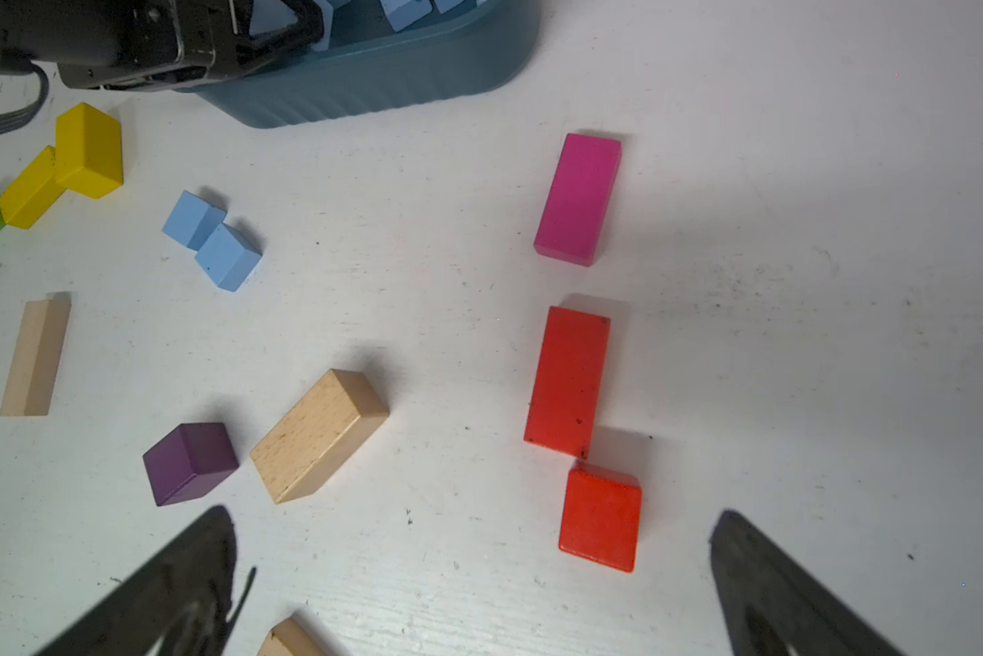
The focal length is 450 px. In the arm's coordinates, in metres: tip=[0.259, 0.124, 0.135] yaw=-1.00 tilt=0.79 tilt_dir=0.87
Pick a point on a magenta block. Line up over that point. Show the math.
Magenta block: pixel (568, 234)
Going straight down, the gripper lands at: (553, 473)
Offset right in the picture ≈ 0.013 m
Offset up in the picture ≈ 0.104 m
Picture right, in the arm's axes = (cos(yaw), sin(yaw)) = (cos(-1.00), sin(-1.00)) = (0.540, -0.841)
Picture up, in the arm's axes = (-sin(yaw), cos(yaw)) = (0.841, 0.540)
Move = offset right × picture right + offset up × picture up = 0.013 × (0.540, -0.841) + 0.104 × (0.841, 0.540) = (0.094, 0.045) m
Goal = tip + move = (0.259, 0.124) + (0.094, 0.045) = (0.353, 0.169) m
Length of the move = √(0.094² + 0.045²) = 0.104 m
Lined up before moving (within 0.02 m)? 0.104 ≥ 0.02, so no
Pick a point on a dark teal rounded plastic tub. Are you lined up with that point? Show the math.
Dark teal rounded plastic tub: pixel (460, 52)
Going straight down, the gripper lands at: (553, 473)
Offset right in the picture ≈ -0.034 m
Offset up in the picture ≈ 0.190 m
Picture right, in the arm's axes = (cos(yaw), sin(yaw)) = (cos(-1.00), sin(-1.00)) = (0.540, -0.841)
Picture up, in the arm's axes = (-sin(yaw), cos(yaw)) = (0.841, 0.540)
Move = offset right × picture right + offset up × picture up = -0.034 × (0.540, -0.841) + 0.190 × (0.841, 0.540) = (0.141, 0.131) m
Goal = tip + move = (0.259, 0.124) + (0.141, 0.131) = (0.400, 0.255) m
Length of the move = √(0.141² + 0.131²) = 0.192 m
Lined up (within 0.02 m)? 0.192 ≥ 0.02, so no
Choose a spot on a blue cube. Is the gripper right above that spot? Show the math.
Blue cube: pixel (227, 257)
Going straight down, the gripper lands at: (553, 473)
Offset right in the picture ≈ -0.194 m
Offset up in the picture ≈ 0.112 m
Picture right, in the arm's axes = (cos(yaw), sin(yaw)) = (cos(-1.00), sin(-1.00)) = (0.540, -0.841)
Picture up, in the arm's axes = (-sin(yaw), cos(yaw)) = (0.841, 0.540)
Move = offset right × picture right + offset up × picture up = -0.194 × (0.540, -0.841) + 0.112 × (0.841, 0.540) = (-0.011, 0.224) m
Goal = tip + move = (0.259, 0.124) + (-0.011, 0.224) = (0.248, 0.348) m
Length of the move = √((-0.011)² + 0.224²) = 0.224 m
Lined up (within 0.02 m)? 0.224 ≥ 0.02, so no
